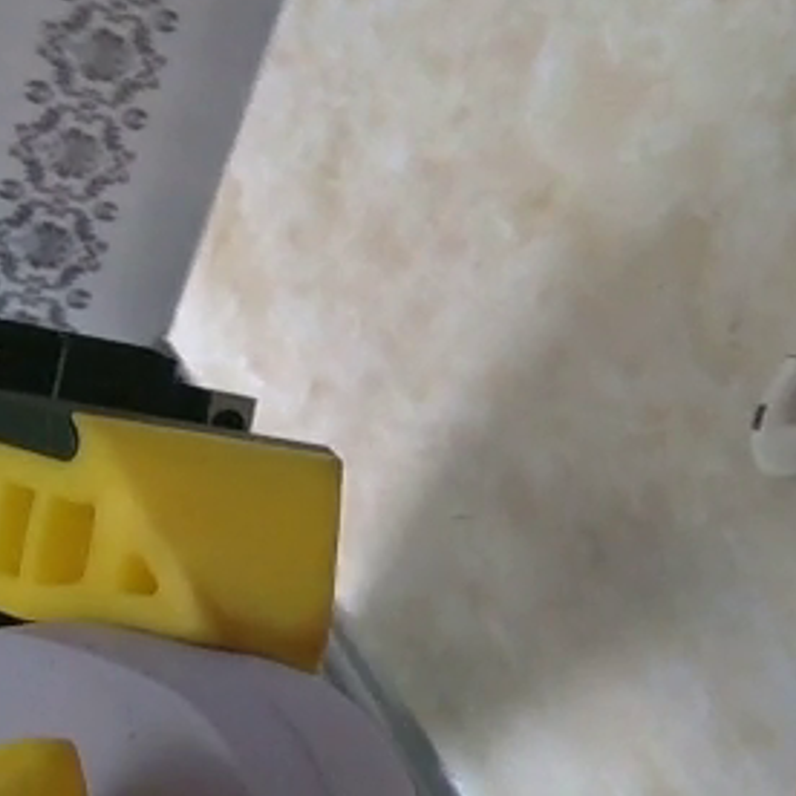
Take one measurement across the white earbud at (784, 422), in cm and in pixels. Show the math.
True size ≈ 3.3 cm
Endpoints: (784, 359), (784, 477)
Size in the image = 477 − 359 = 118 px
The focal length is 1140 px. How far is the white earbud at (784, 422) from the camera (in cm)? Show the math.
Distance = focal length × true size / size in the image = 1140 × 3.3 / 118 = 31.9 cm
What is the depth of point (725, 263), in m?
0.343
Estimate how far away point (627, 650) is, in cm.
35.2
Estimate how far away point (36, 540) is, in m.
0.133
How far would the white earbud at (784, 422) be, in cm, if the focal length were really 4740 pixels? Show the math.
Distance = focal length × true size / size in the image = 4740 × 3.3 / 118 = 132.6 cm
